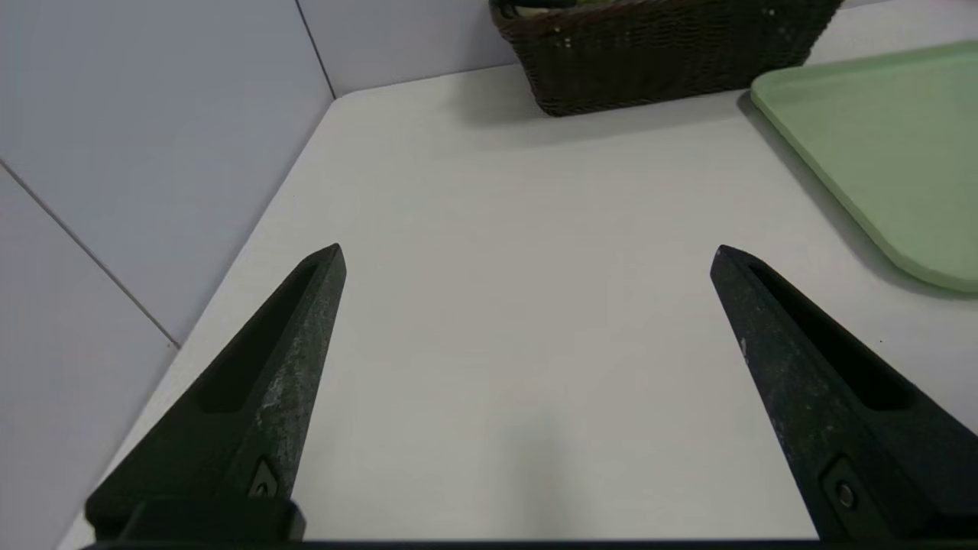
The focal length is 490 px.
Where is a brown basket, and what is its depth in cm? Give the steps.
Location: (626, 52)
Edge pixels: (519, 58), (805, 58)
Size in pixels = 805 - 519 = 286 px
Actual size: about 24.0 cm
Depth = focal length * actual size / size in pixels = 490 * 24.0 / 286 = 41.1 cm
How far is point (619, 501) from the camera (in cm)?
21.0
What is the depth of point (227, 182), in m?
0.400
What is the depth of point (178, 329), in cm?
33.4
